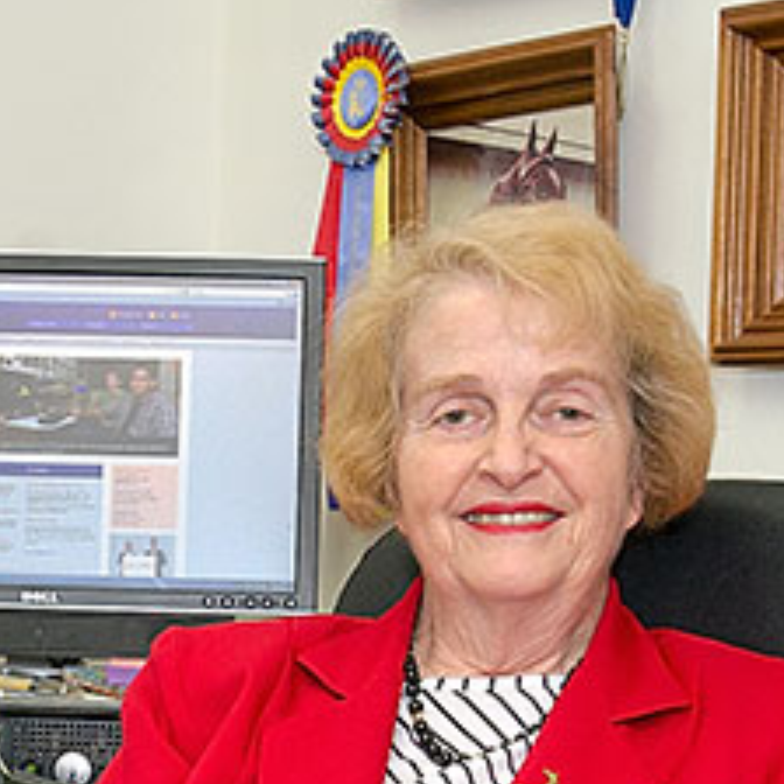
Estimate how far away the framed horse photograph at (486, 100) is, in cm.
246.9
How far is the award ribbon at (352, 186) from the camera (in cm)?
256.4
